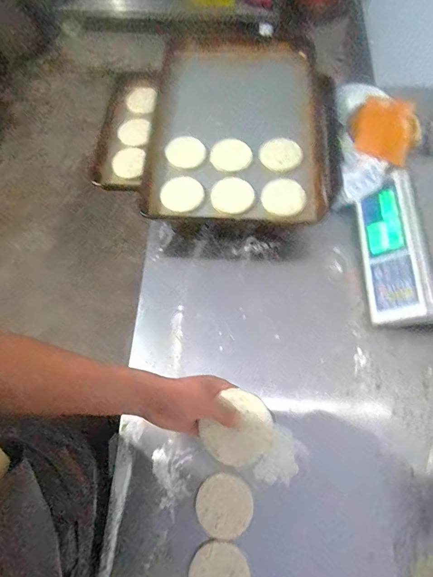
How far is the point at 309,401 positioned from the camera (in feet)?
2.245

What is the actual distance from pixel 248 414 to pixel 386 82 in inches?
77.24

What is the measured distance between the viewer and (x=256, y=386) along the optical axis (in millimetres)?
699

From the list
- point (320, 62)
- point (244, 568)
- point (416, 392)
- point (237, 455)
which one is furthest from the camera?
point (320, 62)

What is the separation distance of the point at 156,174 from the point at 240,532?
2.429ft

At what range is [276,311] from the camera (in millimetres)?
745

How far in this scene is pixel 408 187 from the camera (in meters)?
0.745

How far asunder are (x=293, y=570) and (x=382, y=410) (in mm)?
312

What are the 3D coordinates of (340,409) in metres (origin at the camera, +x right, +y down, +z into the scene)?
(0.237, 0.231, 0.678)

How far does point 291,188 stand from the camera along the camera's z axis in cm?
79.5

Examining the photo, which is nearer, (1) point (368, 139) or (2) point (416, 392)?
(2) point (416, 392)

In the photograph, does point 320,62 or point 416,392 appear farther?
point 320,62

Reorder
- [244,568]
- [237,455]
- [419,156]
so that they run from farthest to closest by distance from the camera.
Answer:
[419,156]
[244,568]
[237,455]

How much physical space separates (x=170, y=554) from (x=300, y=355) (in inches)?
16.26

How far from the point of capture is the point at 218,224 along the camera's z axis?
2.690 feet

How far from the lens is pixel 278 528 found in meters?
0.603

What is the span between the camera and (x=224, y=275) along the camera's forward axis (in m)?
0.789

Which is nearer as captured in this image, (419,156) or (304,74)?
(419,156)

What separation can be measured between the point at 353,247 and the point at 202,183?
370mm

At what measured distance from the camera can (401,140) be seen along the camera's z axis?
0.798 meters

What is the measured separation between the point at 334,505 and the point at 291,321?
334mm

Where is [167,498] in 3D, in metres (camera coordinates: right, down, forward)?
(-0.086, 0.369, 0.623)

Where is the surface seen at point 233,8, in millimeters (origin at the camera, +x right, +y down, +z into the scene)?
(103, -1695, 2144)
